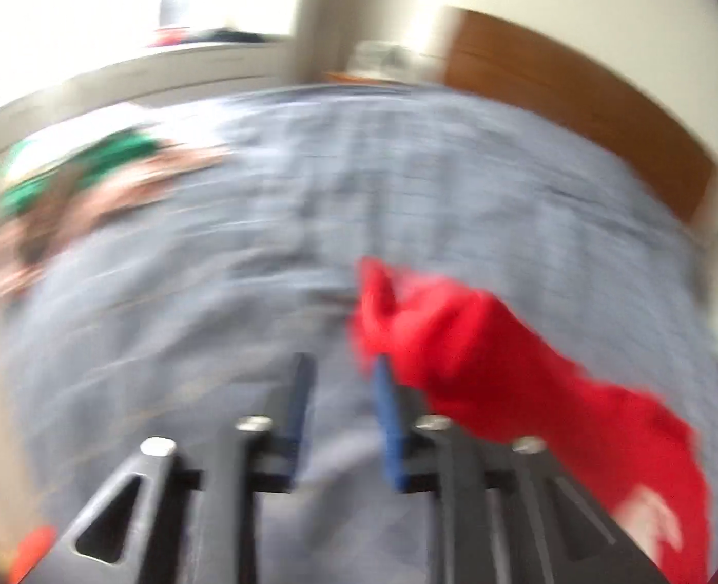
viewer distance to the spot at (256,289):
264 millimeters
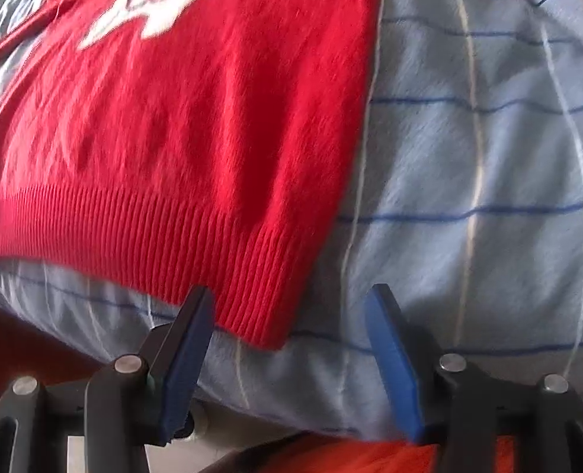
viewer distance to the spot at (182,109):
166 millimeters
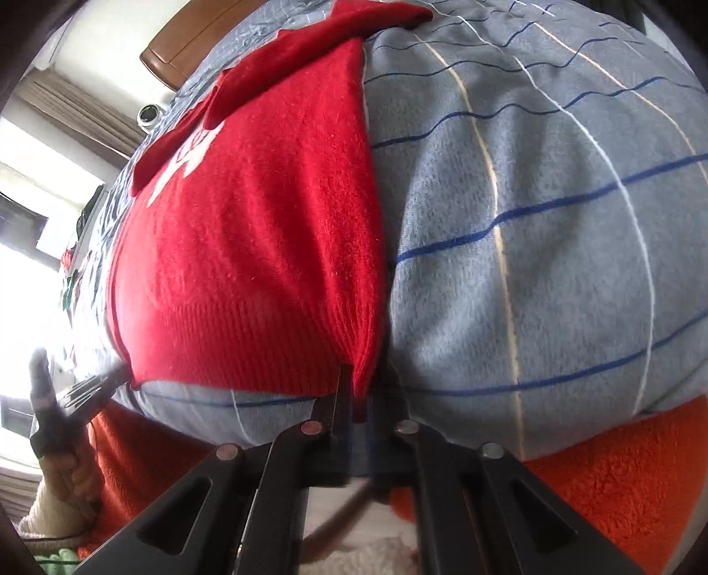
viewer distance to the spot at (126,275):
184 millimeters
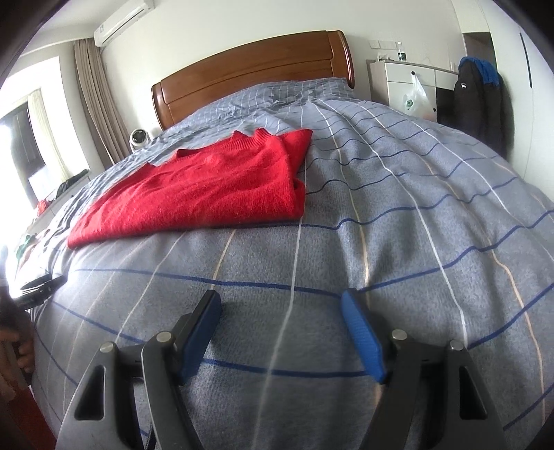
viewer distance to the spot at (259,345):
81 millimeters
